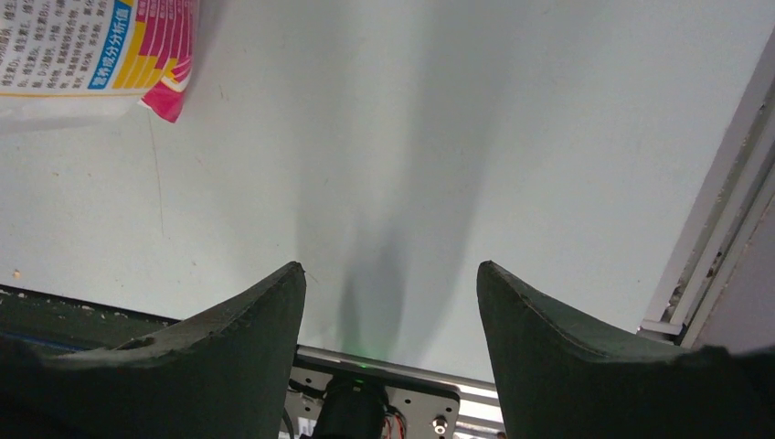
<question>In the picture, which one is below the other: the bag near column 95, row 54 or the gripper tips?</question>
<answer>the gripper tips</answer>
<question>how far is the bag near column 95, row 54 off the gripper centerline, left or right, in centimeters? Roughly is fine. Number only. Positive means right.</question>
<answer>-14</answer>
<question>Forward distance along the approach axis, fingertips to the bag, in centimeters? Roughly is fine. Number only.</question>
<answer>10</answer>
